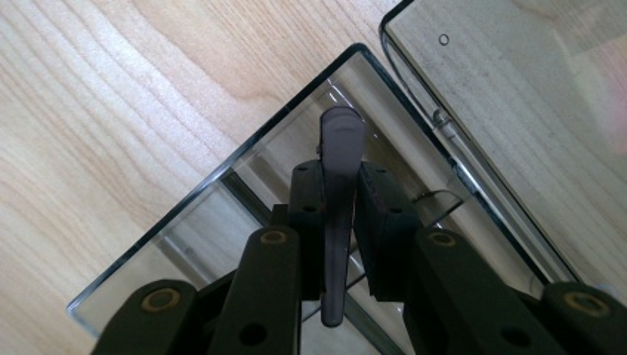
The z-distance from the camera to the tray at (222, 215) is 14.1 cm.
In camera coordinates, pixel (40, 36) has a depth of 12.8 cm.
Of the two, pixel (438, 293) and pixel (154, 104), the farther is pixel (154, 104).
